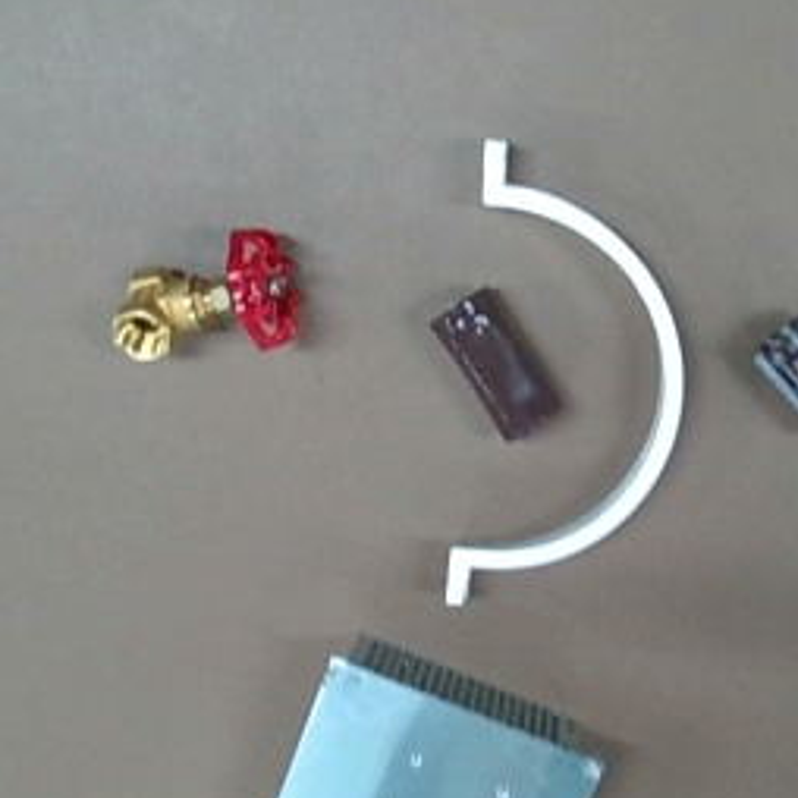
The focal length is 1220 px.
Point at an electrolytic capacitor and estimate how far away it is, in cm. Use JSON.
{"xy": [494, 362], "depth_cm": 51.6}
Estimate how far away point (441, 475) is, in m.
0.55
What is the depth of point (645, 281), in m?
0.50
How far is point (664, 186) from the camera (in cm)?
51.0
